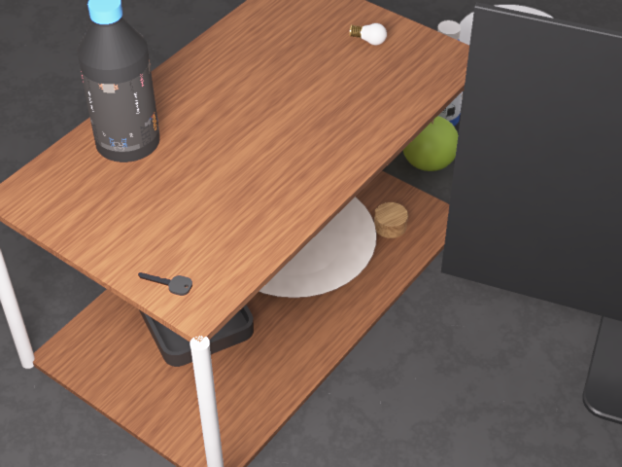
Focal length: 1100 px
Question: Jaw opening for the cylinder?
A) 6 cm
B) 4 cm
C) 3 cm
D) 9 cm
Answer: B

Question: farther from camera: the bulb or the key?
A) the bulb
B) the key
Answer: A

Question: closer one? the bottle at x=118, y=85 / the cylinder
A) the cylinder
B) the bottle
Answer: B

